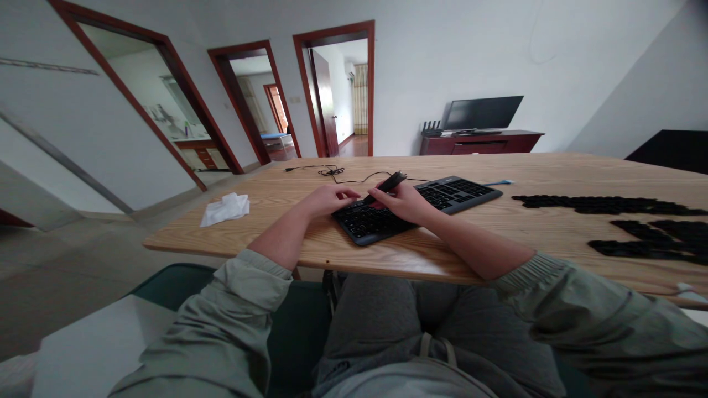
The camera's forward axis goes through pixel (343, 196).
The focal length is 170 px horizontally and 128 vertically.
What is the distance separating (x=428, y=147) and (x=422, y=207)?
7.372 feet

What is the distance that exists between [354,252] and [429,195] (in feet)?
0.90

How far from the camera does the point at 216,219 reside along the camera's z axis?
0.42 metres

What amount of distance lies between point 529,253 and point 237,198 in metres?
0.61

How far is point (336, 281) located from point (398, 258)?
0.38m

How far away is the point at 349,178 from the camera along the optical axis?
1.996ft

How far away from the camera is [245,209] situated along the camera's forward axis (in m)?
0.45

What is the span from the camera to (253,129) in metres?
2.83

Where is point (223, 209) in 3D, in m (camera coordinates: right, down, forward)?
(-0.320, 0.045, 0.457)

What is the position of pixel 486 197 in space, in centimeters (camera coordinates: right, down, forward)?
(35.2, 0.2, 41.7)

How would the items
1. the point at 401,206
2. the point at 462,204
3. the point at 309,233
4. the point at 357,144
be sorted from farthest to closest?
the point at 357,144, the point at 462,204, the point at 309,233, the point at 401,206

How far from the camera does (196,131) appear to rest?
9.705 ft

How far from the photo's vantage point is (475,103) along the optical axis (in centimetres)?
193.5

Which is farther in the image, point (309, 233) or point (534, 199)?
point (534, 199)

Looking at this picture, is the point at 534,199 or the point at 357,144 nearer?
the point at 534,199

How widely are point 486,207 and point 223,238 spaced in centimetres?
58.7

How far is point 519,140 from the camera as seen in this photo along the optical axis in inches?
76.27

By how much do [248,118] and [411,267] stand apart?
3477 mm

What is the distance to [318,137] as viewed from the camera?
2.71 m

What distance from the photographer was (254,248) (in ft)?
0.85

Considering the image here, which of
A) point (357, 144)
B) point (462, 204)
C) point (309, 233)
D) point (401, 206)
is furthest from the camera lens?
point (357, 144)

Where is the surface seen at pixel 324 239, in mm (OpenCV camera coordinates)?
(-35, 110, 327)
